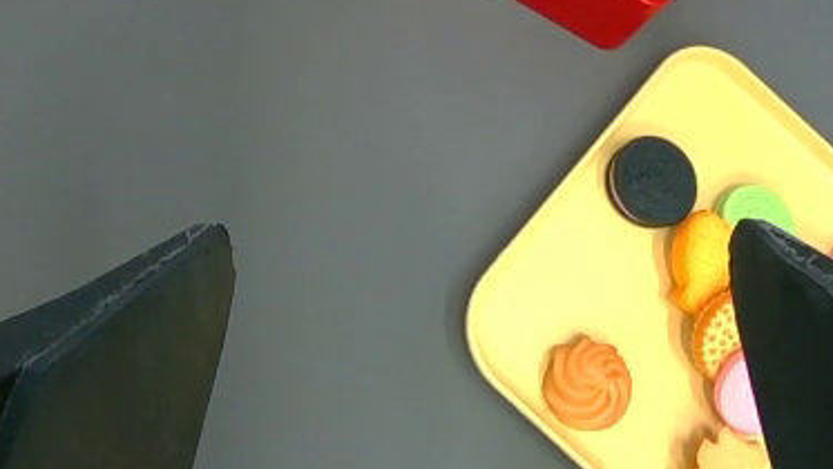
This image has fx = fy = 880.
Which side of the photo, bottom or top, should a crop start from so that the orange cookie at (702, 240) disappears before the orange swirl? top
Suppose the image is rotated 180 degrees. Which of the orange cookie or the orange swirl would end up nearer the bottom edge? the orange cookie
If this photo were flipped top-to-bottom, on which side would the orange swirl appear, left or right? right
